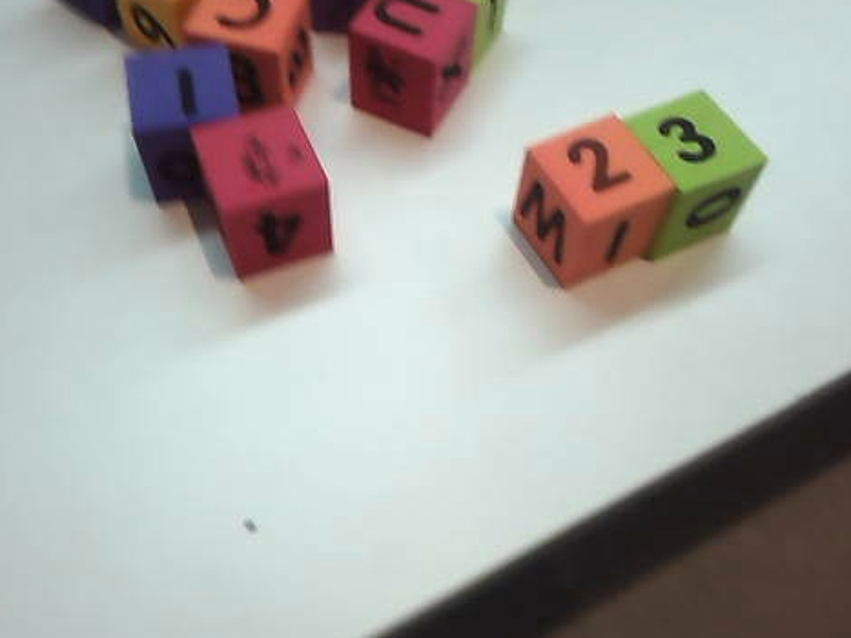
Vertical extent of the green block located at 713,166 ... 5cm
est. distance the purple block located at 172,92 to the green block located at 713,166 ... 26cm
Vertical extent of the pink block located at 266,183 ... 5cm
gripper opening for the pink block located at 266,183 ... 5cm
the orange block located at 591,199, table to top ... 5cm
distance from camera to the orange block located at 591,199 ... 37cm
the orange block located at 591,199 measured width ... 7cm
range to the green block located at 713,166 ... 38cm
